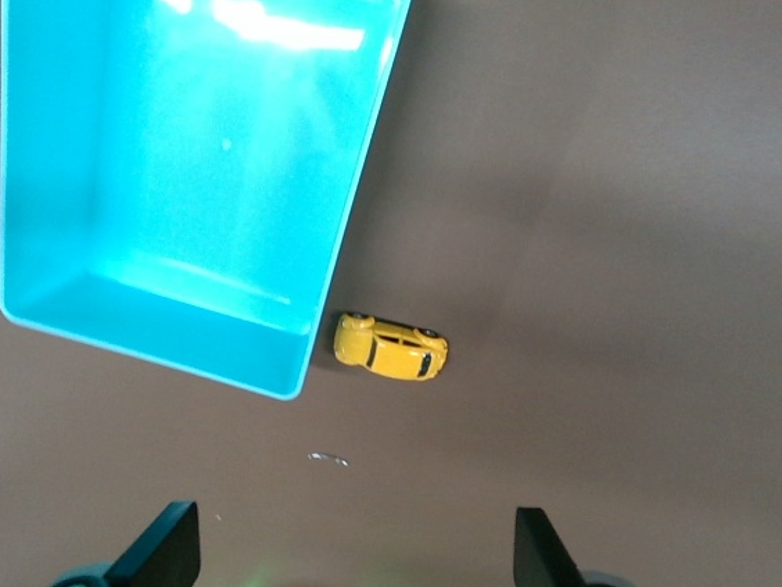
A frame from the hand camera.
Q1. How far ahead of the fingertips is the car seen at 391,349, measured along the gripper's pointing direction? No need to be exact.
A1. 32 centimeters

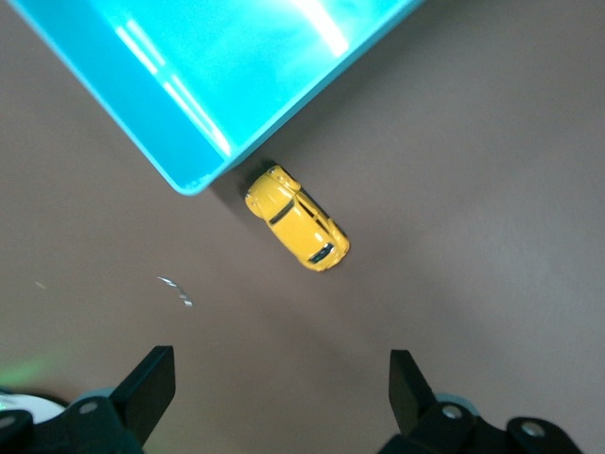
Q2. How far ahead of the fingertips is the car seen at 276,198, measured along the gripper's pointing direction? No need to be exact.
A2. 16 centimeters

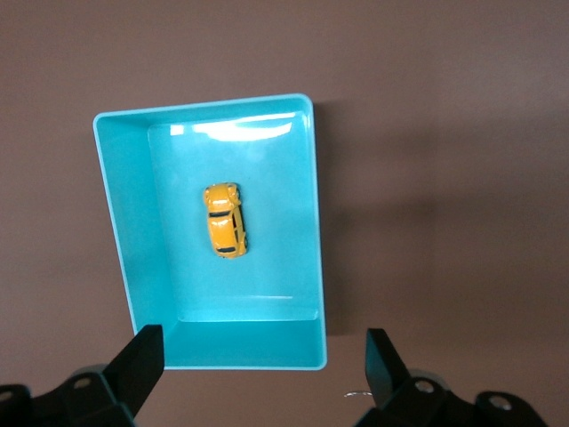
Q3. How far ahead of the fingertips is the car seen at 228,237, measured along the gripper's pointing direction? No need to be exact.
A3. 30 centimeters

